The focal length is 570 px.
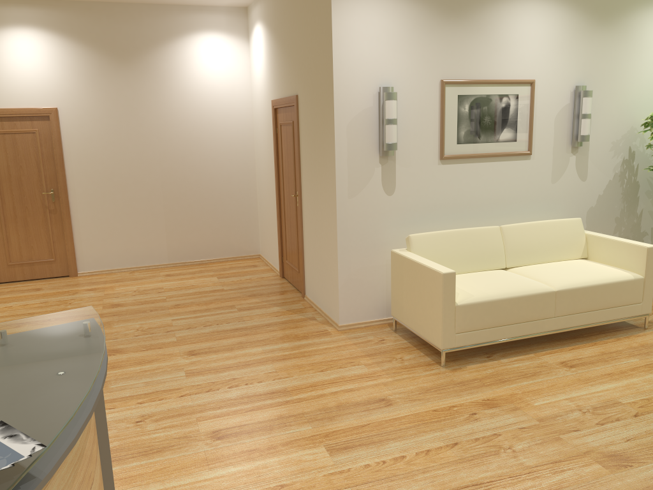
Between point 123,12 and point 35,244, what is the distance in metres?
3.06

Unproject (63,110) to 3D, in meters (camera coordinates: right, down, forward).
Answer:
(-3.21, -1.64, 6.90)

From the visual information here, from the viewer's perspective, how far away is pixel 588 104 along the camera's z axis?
5.39 meters

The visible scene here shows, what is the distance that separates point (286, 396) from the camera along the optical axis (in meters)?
3.89

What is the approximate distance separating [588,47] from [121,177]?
556 centimetres

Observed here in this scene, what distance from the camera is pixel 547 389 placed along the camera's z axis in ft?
12.7

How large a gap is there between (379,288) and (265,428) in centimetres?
203

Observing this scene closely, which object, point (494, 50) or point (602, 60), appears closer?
point (494, 50)

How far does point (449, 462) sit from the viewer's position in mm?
3078

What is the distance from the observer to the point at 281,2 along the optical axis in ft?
19.3

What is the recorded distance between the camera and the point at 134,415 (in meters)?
3.69

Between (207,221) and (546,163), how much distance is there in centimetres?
440

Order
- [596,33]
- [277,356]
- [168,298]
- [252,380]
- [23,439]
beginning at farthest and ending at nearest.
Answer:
[168,298], [596,33], [277,356], [252,380], [23,439]

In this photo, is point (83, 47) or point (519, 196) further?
point (83, 47)

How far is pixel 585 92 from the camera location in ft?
17.6

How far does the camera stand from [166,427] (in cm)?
353

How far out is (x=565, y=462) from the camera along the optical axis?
10.0ft

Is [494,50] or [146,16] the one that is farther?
[146,16]

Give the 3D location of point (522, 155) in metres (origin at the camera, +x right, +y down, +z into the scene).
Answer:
(1.87, -0.86, 5.40)

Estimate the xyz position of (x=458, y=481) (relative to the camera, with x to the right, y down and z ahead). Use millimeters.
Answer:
(679, 1219, 2917)

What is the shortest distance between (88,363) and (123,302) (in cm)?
468

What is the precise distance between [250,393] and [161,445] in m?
0.77

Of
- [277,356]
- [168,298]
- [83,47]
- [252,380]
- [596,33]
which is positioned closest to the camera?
[252,380]
